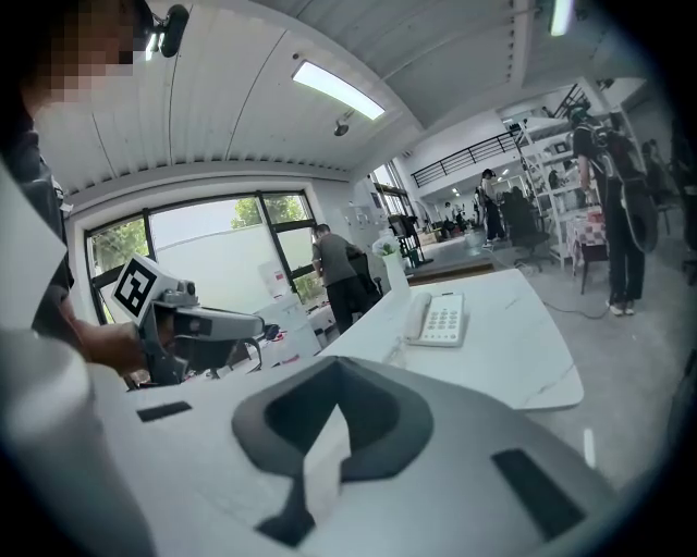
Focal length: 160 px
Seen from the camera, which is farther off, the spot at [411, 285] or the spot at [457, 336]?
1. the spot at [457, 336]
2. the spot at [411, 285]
2
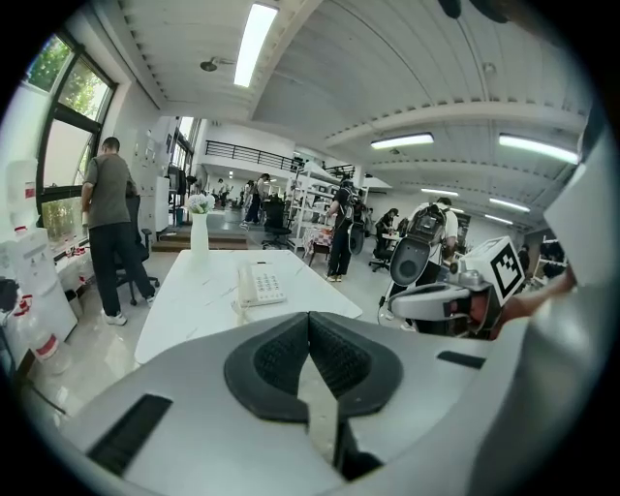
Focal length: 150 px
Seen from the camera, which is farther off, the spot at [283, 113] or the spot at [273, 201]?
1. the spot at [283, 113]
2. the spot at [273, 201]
2
